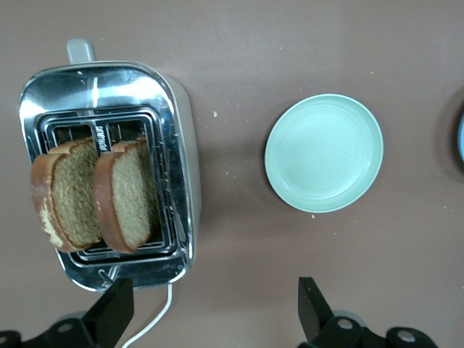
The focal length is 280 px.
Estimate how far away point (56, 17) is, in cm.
40.5
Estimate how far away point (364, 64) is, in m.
0.454
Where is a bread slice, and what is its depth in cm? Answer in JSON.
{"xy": [61, 174], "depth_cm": 25.5}
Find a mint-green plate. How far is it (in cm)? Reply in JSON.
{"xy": [324, 148], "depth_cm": 48.0}
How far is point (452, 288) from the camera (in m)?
0.583
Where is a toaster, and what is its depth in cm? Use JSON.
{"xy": [110, 101], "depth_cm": 26.6}
